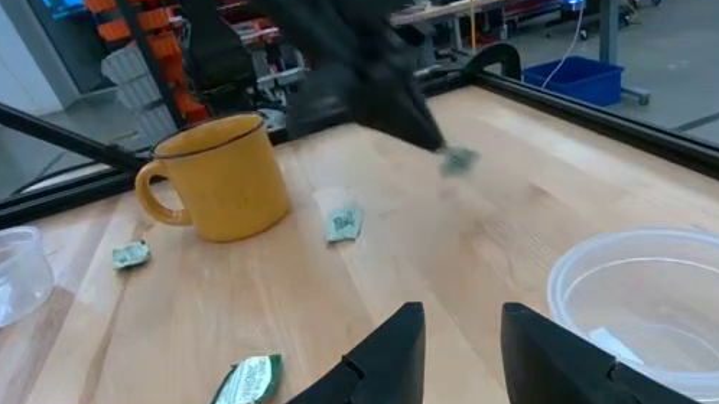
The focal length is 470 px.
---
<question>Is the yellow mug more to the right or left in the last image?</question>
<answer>Left.</answer>
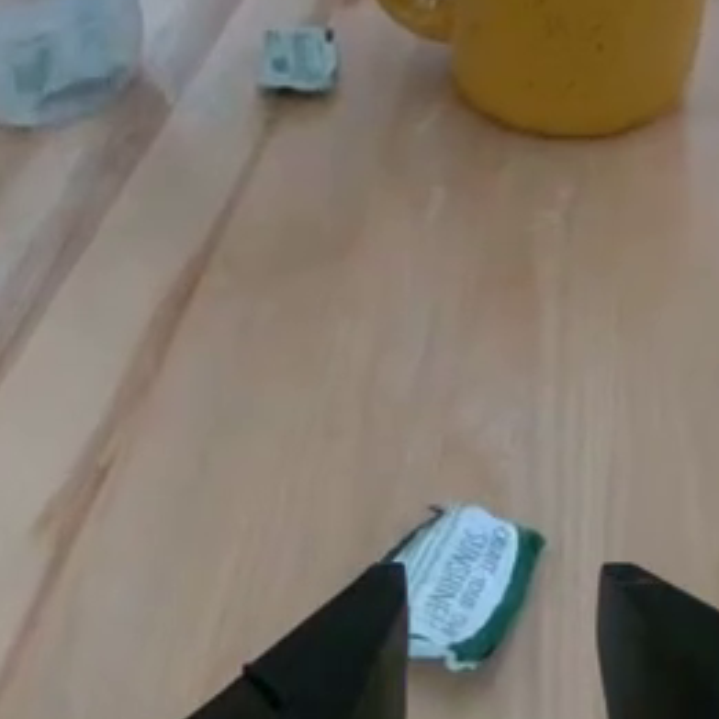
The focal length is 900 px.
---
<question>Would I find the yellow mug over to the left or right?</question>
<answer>Right.</answer>
